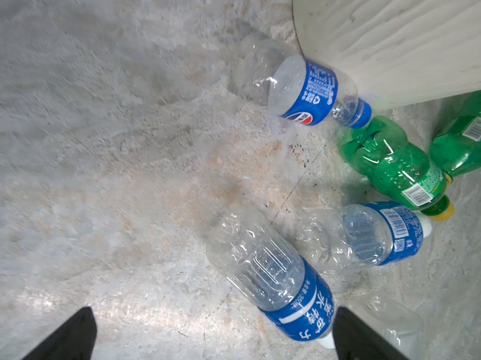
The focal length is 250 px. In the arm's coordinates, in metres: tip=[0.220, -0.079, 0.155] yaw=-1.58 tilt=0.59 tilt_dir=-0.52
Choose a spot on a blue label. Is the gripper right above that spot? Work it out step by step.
Blue label: pixel (303, 320)
Where the gripper would land: (161, 239)
Gap right in the image ≈ 0.115 m
Gap up in the image ≈ -0.061 m
Image right, in the arm's axes = (cos(yaw), sin(yaw)) = (cos(-1.58), sin(-1.58)) = (-0.009, -1.000)
Image up, in the arm's axes = (-sin(yaw), cos(yaw)) = (1.000, -0.009)
Move = gap right × image right + gap up × image up = 0.115 × (-0.009, -1.000) + (-0.061) × (1.000, -0.009) = (-0.062, -0.114) m
Goal = tip + move = (0.220, -0.079) + (-0.062, -0.114) = (0.158, -0.193) m
Length of the move = √((-0.062)² + (-0.114)²) = 0.130 m
Lined up (within 0.02 m)? 0.130 ≥ 0.02, so no
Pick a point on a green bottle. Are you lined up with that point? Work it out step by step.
Green bottle: pixel (377, 149)
Where the gripper would land: (161, 239)
Gap right in the image ≈ 0.224 m
Gap up in the image ≈ 0.085 m
Image right, in the arm's axes = (cos(yaw), sin(yaw)) = (cos(-1.58), sin(-1.58)) = (-0.009, -1.000)
Image up, in the arm's axes = (-sin(yaw), cos(yaw)) = (1.000, -0.009)
Move = gap right × image right + gap up × image up = 0.224 × (-0.009, -1.000) + 0.085 × (1.000, -0.009) = (0.083, -0.225) m
Goal = tip + move = (0.220, -0.079) + (0.083, -0.225) = (0.303, -0.304) m
Length of the move = √(0.083² + (-0.225)²) = 0.240 m
Lined up (within 0.02 m)? 0.240 ≥ 0.02, so no
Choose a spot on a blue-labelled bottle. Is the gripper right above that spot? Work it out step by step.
Blue-labelled bottle: pixel (259, 262)
Where the gripper would land: (161, 239)
Gap right in the image ≈ 0.076 m
Gap up in the image ≈ -0.013 m
Image right, in the arm's axes = (cos(yaw), sin(yaw)) = (cos(-1.58), sin(-1.58)) = (-0.009, -1.000)
Image up, in the arm's axes = (-sin(yaw), cos(yaw)) = (1.000, -0.009)
Move = gap right × image right + gap up × image up = 0.076 × (-0.009, -1.000) + (-0.013) × (1.000, -0.009) = (-0.014, -0.076) m
Goal = tip + move = (0.220, -0.079) + (-0.014, -0.076) = (0.206, -0.155) m
Length of the move = √((-0.014)² + (-0.076)²) = 0.077 m
Lined up (within 0.02 m)? 0.077 ≥ 0.02, so no
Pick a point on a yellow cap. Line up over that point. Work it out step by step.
Yellow cap: pixel (448, 213)
Where the gripper would land: (161, 239)
Gap right in the image ≈ 0.342 m
Gap up in the image ≈ 0.016 m
Image right, in the arm's axes = (cos(yaw), sin(yaw)) = (cos(-1.58), sin(-1.58)) = (-0.009, -1.000)
Image up, in the arm's axes = (-sin(yaw), cos(yaw)) = (1.000, -0.009)
Move = gap right × image right + gap up × image up = 0.342 × (-0.009, -1.000) + 0.016 × (1.000, -0.009) = (0.013, -0.342) m
Goal = tip + move = (0.220, -0.079) + (0.013, -0.342) = (0.233, -0.421) m
Length of the move = √(0.013² + (-0.342)²) = 0.342 m
Lined up before moving (within 0.02 m)? 0.342 ≥ 0.02, so no
